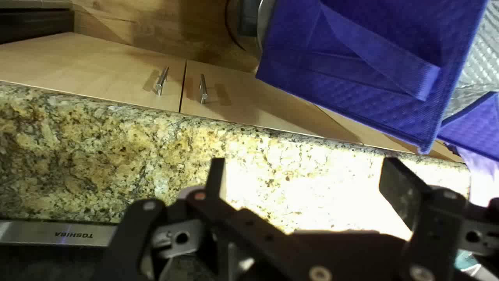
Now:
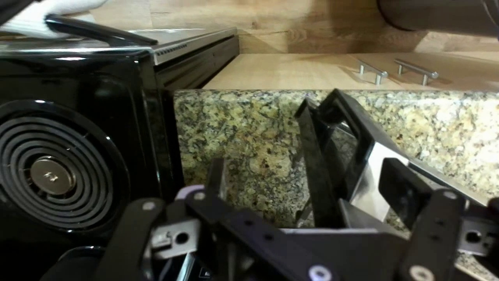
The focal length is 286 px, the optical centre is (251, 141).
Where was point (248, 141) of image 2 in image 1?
out of view
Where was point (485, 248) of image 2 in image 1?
on the gripper
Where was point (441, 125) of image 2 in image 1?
[162, 143]
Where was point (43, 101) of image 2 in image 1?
out of view
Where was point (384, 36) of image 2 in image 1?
[229, 51]
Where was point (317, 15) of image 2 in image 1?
[167, 14]
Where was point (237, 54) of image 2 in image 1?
[69, 30]
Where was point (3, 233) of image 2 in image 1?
out of view
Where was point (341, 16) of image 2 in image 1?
[190, 22]
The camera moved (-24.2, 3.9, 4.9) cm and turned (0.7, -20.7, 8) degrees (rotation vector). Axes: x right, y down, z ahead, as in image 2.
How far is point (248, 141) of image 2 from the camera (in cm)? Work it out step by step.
Same point in image 1: out of view, so can't triangulate
Depth ≈ 44.4 cm
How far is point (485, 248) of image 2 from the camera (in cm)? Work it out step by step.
Same point in image 1: it moves with the camera, so can't triangulate
Depth ≈ 11.3 cm
